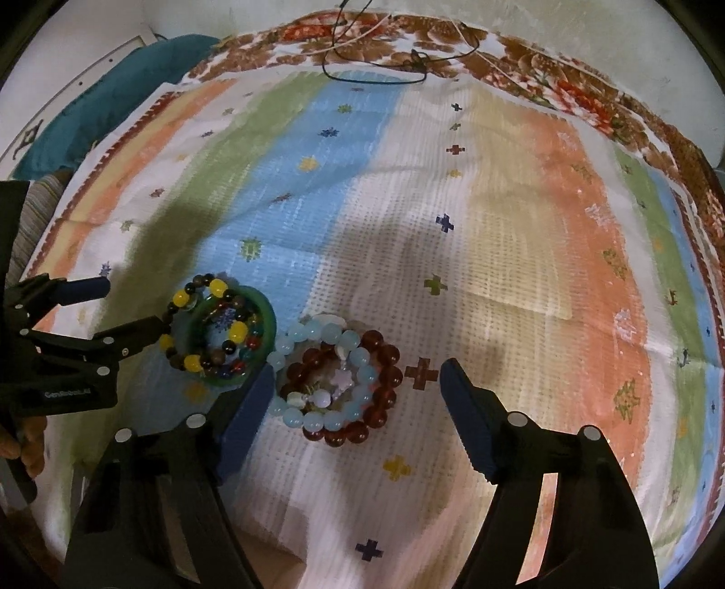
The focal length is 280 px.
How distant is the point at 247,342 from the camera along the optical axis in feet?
0.54

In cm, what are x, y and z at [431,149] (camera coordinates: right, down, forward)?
(7.1, -15.1, 25.4)

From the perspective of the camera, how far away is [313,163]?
0.25 m

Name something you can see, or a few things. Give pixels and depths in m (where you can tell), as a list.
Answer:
- dark red bead bracelet [385,362]
- yellow-and-brown bead bracelet [181,298]
- pale blue bead bracelet [313,333]
- black cord [375,76]
- striped cloth [498,226]: 0.205 m
- teal cloth [104,108]

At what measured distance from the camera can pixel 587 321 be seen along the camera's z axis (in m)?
0.17

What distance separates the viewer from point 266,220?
8.49 inches

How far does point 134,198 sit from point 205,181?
0.12 meters

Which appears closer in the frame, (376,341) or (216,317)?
(376,341)

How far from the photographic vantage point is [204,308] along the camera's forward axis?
0.19 metres

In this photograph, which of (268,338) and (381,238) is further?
(381,238)

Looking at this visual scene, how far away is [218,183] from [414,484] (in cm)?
31.1

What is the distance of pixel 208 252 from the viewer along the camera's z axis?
208 mm

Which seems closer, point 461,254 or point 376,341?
point 376,341

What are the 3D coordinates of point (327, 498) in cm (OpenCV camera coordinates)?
(-2.0, 11.6, 12.8)

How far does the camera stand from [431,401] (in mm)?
151

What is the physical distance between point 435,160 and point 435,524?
29.5 centimetres

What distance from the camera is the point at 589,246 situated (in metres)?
0.20

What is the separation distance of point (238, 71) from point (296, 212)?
1.702 feet
